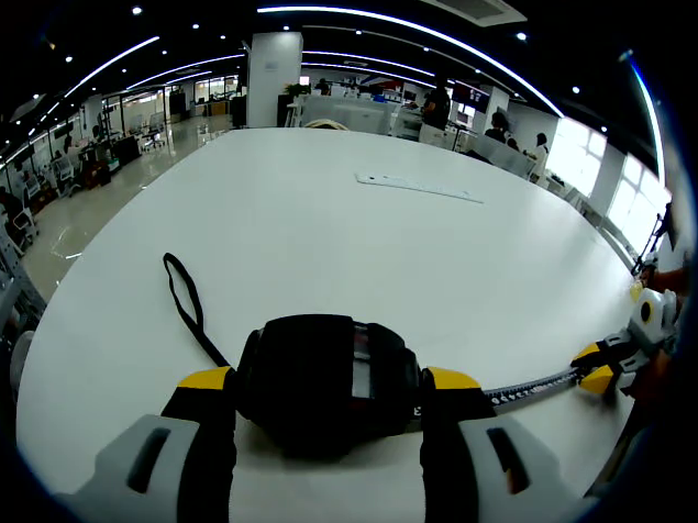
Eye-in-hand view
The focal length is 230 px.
Operator: Let me check the distance from pixel column 500, row 323 to the tape measure at column 327, row 355. (in m) A rough figure will do.
Robot: As the crow flies, pixel column 500, row 323 to the tape measure at column 327, row 355 is 0.2 m.
Operator: Let me check the distance from pixel column 184, row 251 to pixel column 296, row 89. (in m) A rough figure will do.
Robot: As the crow flies, pixel column 184, row 251 to pixel column 296, row 89 is 3.4 m.
Operator: Let me check the distance from pixel column 383, row 71 to pixel column 269, row 109. (in m) A rough figure will do.
Robot: As the crow flies, pixel column 383, row 71 to pixel column 269, row 109 is 3.5 m.
Operator: Let me check the distance from pixel column 413, row 345 to pixel column 423, row 119. (in m) A rough figure will do.
Robot: As the crow flies, pixel column 413, row 345 to pixel column 423, row 119 is 3.0 m.
Operator: Seen from the camera, which is farther off, pixel column 500, row 323 or the tape measure at column 327, row 355?
Robot: Out of pixel column 500, row 323 and the tape measure at column 327, row 355, the one further from the camera is pixel column 500, row 323.
